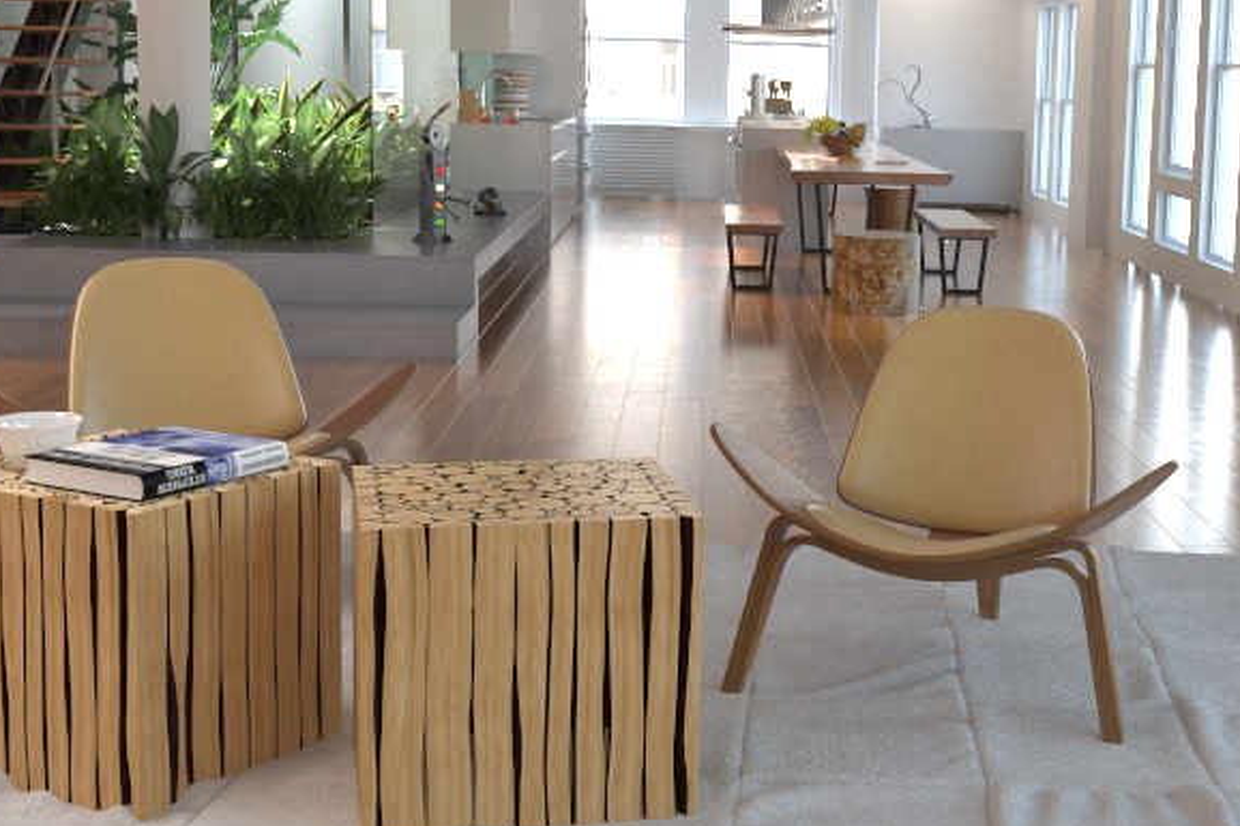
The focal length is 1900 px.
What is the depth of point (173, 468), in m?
3.293
